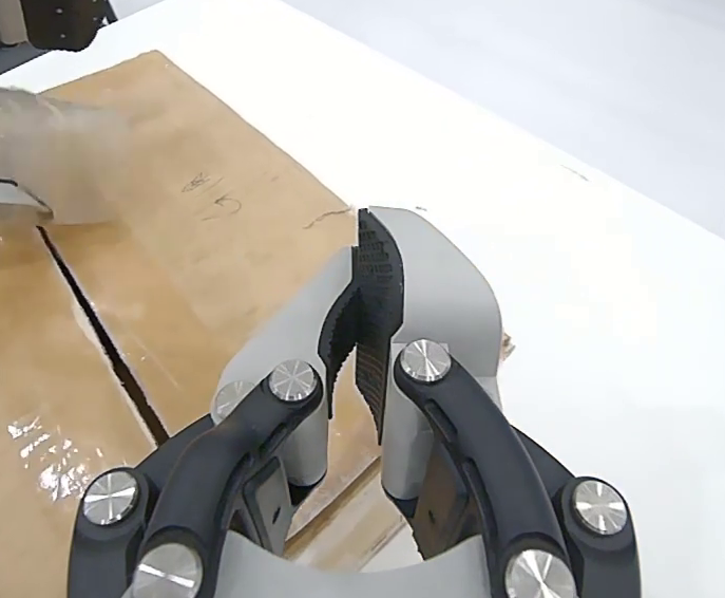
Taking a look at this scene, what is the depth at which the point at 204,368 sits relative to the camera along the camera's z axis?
0.204 meters

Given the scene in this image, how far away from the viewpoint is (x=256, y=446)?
0.257ft

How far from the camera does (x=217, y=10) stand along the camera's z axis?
0.667 m

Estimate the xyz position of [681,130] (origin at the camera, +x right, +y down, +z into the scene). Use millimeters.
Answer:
(878, -458, 1330)

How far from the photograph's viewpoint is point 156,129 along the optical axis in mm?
285

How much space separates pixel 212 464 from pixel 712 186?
58.62 inches

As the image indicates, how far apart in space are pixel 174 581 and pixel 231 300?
166 mm

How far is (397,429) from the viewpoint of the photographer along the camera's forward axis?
0.091 meters

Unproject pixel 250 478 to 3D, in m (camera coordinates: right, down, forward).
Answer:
(-0.017, 0.027, 0.078)

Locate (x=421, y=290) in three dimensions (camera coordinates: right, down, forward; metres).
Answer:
(0.009, -0.001, 0.096)

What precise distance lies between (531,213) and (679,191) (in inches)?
41.10

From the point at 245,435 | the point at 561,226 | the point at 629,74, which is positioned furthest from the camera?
the point at 629,74

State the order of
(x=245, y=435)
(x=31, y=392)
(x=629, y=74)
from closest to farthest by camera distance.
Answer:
(x=245, y=435) < (x=31, y=392) < (x=629, y=74)

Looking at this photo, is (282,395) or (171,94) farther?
(171,94)

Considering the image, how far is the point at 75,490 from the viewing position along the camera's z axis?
7.24 inches

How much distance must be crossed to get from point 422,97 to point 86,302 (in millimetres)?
411

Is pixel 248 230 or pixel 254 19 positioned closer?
pixel 248 230

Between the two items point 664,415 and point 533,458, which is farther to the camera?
point 664,415

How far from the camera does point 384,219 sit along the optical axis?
10.8 centimetres

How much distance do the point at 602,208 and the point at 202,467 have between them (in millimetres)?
426

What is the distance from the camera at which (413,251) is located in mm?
101

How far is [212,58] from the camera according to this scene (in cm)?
60.3

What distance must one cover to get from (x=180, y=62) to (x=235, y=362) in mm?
631
